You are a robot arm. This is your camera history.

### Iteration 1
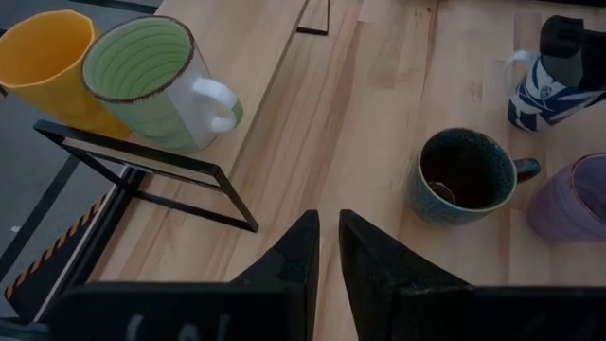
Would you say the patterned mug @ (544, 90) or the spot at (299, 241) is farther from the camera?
In this photo, of the patterned mug @ (544, 90) and the spot at (299, 241), the more distant one is the patterned mug @ (544, 90).
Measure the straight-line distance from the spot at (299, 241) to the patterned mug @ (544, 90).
The distance of the spot at (299, 241) from the patterned mug @ (544, 90) is about 43.9 cm.
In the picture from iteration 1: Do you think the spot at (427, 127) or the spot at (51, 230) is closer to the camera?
Between the spot at (51, 230) and the spot at (427, 127), the nearer to the camera turns out to be the spot at (427, 127).

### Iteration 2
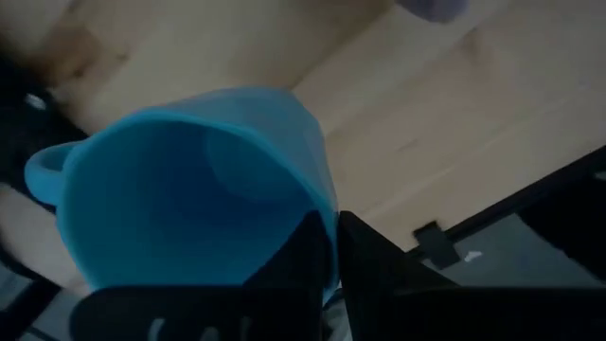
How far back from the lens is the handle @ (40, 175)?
From the viewpoint of this photo, the handle @ (40, 175) is 10.0 cm away.
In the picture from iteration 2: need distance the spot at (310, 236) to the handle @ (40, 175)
The estimated distance from the handle @ (40, 175) to the spot at (310, 236) is 9.2 cm.
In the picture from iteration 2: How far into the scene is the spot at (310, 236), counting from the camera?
The distance between the lens and the spot at (310, 236) is 8.3 cm.

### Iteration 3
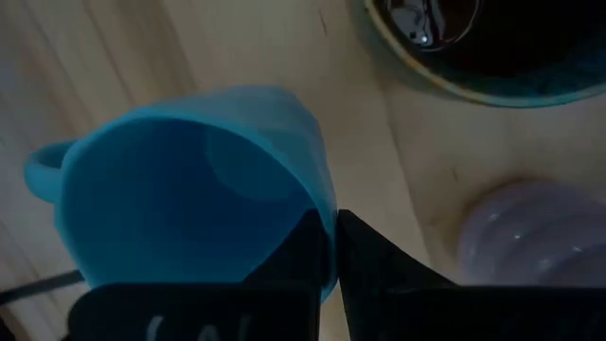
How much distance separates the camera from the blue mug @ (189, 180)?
The z-distance from the camera to the blue mug @ (189, 180) is 15.3 cm.
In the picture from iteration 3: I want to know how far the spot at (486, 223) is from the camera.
The distance from the camera to the spot at (486, 223) is 18.0 cm.
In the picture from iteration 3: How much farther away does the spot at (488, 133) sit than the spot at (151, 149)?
The camera's distance to the spot at (488, 133) is greater than its distance to the spot at (151, 149) by 6.6 cm.
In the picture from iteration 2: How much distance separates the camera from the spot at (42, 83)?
The estimated depth of the spot at (42, 83) from the camera is 22.5 cm.
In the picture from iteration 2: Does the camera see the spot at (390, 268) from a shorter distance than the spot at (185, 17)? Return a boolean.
True
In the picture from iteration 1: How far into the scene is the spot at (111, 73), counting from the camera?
The distance between the lens and the spot at (111, 73) is 24.5 cm.
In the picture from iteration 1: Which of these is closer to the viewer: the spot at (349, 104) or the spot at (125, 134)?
Comparing how far the spot at (349, 104) and the spot at (125, 134) are from the camera, the nearer is the spot at (125, 134).
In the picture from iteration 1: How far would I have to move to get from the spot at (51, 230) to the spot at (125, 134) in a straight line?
Straight-line distance, the spot at (51, 230) to the spot at (125, 134): 144.7 cm.
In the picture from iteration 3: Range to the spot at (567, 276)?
From where the picture was taken, the spot at (567, 276) is about 12.2 cm away.
